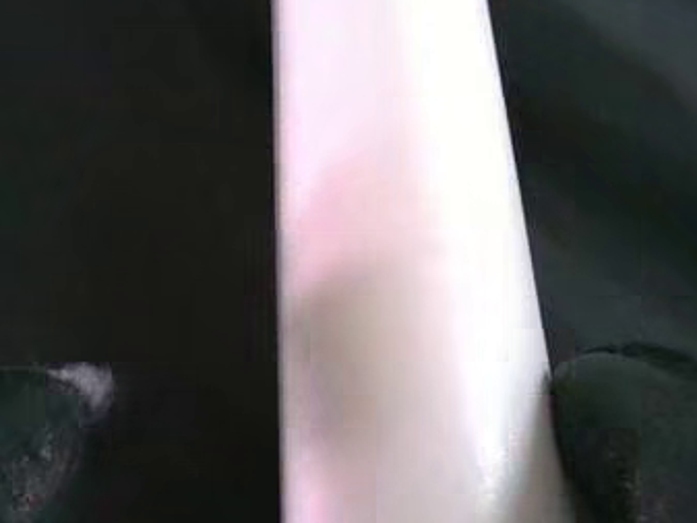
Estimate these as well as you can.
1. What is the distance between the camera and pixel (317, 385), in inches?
3.8 inches
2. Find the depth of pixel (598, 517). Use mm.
84 millimetres
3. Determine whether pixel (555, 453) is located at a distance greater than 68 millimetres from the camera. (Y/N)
Y
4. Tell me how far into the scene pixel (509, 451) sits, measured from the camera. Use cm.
9.3 centimetres
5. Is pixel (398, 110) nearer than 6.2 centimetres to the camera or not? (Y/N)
N
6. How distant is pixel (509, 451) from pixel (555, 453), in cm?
0.7 centimetres
